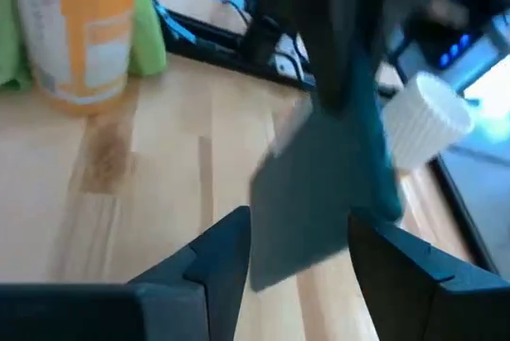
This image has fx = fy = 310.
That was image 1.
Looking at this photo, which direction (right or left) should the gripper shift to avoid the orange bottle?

Right.

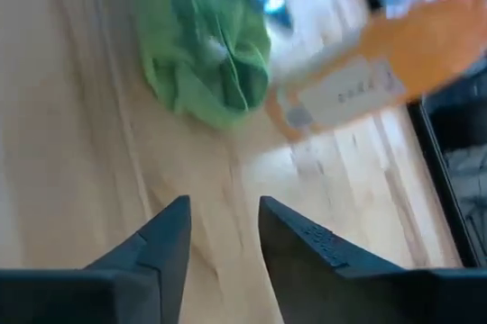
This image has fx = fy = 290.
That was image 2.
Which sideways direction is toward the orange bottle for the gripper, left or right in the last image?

Right.

